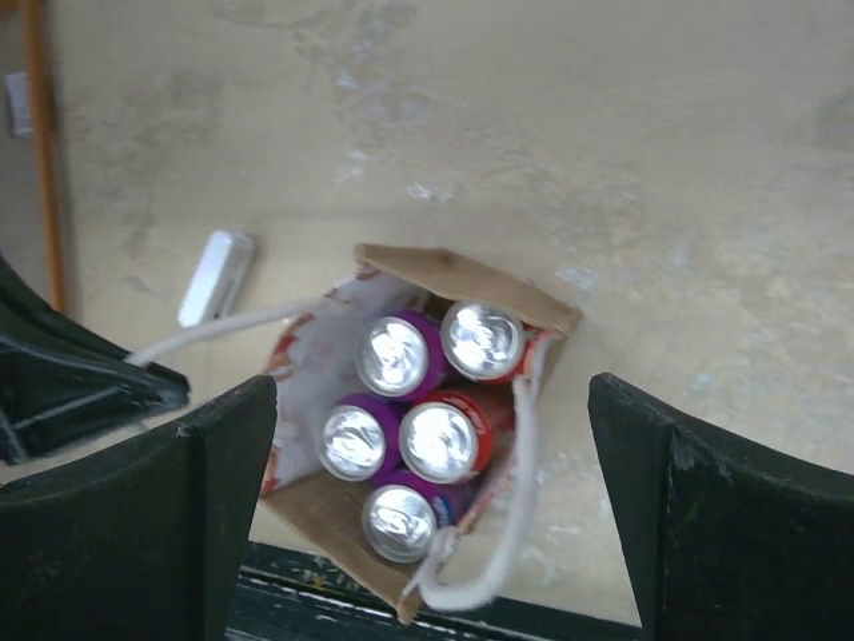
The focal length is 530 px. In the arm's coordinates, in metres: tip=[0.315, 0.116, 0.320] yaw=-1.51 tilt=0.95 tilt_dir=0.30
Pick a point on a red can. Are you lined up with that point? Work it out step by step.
Red can: at (458, 428)
Where the gripper would land if lowered straight down: (526, 357)
Gap right in the picture ~ -0.047 m
Gap up in the picture ~ -0.047 m
Picture right, in the arm's axes = (cos(yaw), sin(yaw)) = (cos(-1.51), sin(-1.51)) = (0.061, -0.998)
Picture up, in the arm's axes = (-sin(yaw), cos(yaw)) = (0.998, 0.061)
Move = gap right * picture right + gap up * picture up = -0.047 * (0.061, -0.998) + (-0.047) * (0.998, 0.061) = (-0.050, 0.044) m
New position = tip + move = (0.315, 0.116) + (-0.050, 0.044) = (0.265, 0.160) m
Distance to move = sqrt((-0.050)**2 + 0.044**2) = 0.067 m
Lined up (within 0.02 m)? 0.067 >= 0.02, so no
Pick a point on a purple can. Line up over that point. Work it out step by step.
Purple can: at (402, 361)
Where the gripper would land if lowered straight down: (526, 357)
Gap right in the picture ~ -0.085 m
Gap up in the picture ~ -0.003 m
Picture right, in the arm's axes = (cos(yaw), sin(yaw)) = (cos(-1.51), sin(-1.51)) = (0.061, -0.998)
Picture up, in the arm's axes = (-sin(yaw), cos(yaw)) = (0.998, 0.061)
Move = gap right * picture right + gap up * picture up = -0.085 * (0.061, -0.998) + (-0.003) * (0.998, 0.061) = (-0.008, 0.085) m
New position = tip + move = (0.315, 0.116) + (-0.008, 0.085) = (0.307, 0.201) m
Distance to move = sqrt((-0.008)**2 + 0.085**2) = 0.085 m
Lined up before moving (within 0.02 m)? 0.085 >= 0.02, so no
